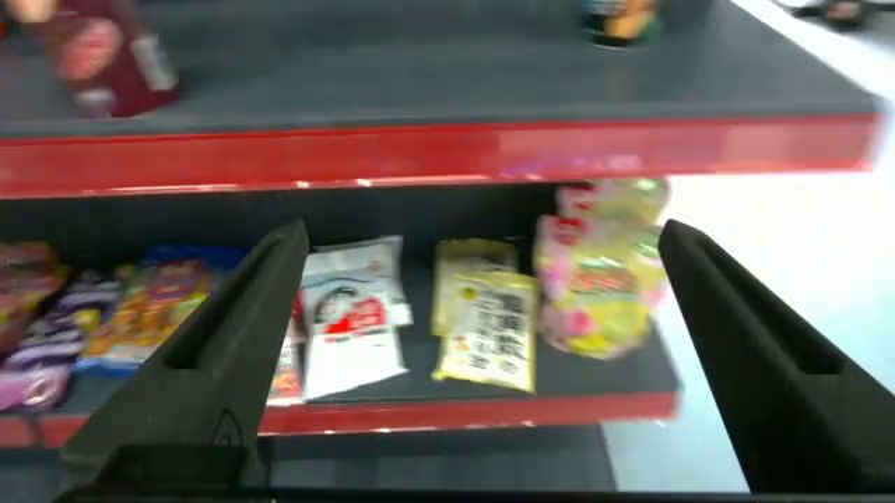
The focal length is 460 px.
### 9.1 centimeters wide hole, the yellow packet @ (x=485, y=356) pass or not
Return JSON.
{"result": false}

### What depth does the camera see the yellow packet @ (x=485, y=356) at? (in cm) Roughly is fine. Return JSON.
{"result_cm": 64}

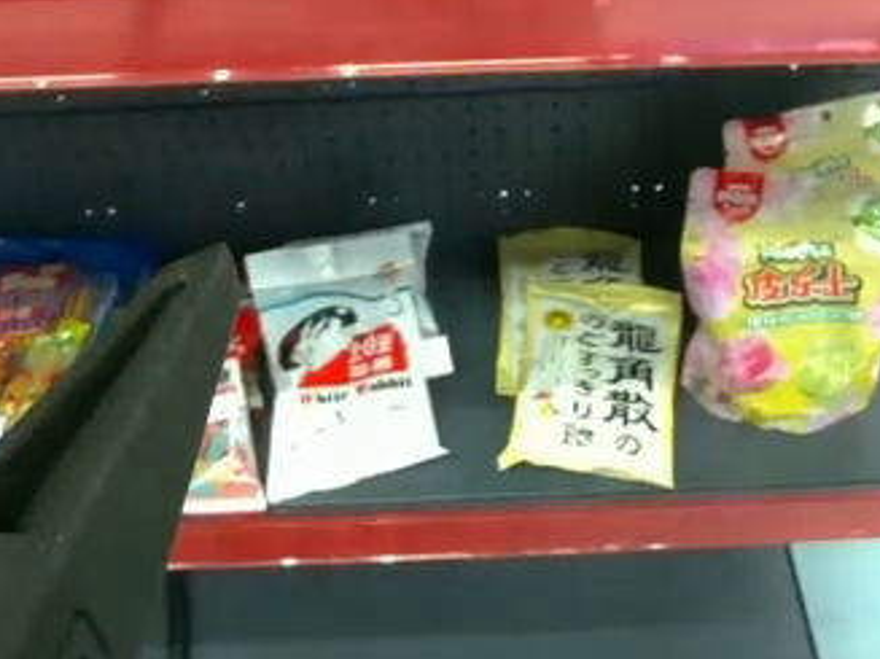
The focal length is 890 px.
### What depth does the camera see the yellow packet @ (x=593, y=415) at? (in cm) Roughly is fine. Return JSON.
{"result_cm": 70}

